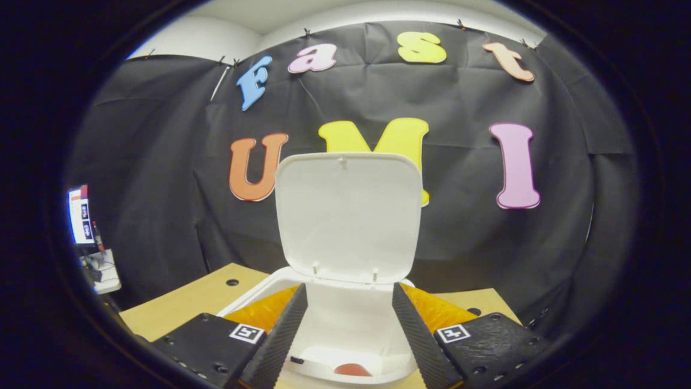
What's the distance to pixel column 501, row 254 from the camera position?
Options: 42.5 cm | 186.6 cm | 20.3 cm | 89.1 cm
42.5 cm
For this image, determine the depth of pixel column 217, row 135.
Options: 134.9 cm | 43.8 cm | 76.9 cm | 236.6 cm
76.9 cm
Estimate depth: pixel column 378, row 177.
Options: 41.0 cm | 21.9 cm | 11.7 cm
21.9 cm
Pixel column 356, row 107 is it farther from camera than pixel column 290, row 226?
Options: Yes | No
Yes
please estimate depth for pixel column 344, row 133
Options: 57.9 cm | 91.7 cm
57.9 cm
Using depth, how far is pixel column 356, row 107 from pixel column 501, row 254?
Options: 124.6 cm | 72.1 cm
72.1 cm
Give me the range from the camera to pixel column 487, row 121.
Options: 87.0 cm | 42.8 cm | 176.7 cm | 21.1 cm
42.8 cm
